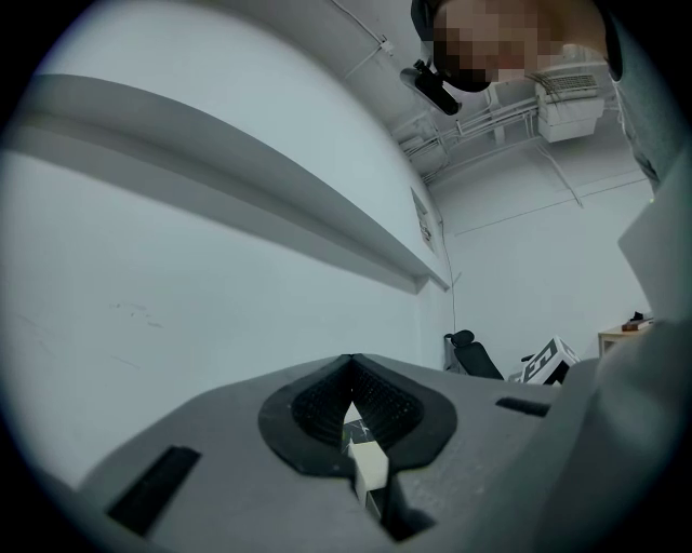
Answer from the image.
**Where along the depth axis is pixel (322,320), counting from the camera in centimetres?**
The camera is 54.0 centimetres from pixel (322,320).

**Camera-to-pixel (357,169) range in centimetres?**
It's about 61.3 centimetres away.

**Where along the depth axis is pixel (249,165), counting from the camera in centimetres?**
Maybe 35.7 centimetres.

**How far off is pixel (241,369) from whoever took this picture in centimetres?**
Around 32.3 centimetres.

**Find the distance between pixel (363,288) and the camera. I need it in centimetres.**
Close to 74.8 centimetres.

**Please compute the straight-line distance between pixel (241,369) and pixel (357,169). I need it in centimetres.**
They're about 79.4 centimetres apart.

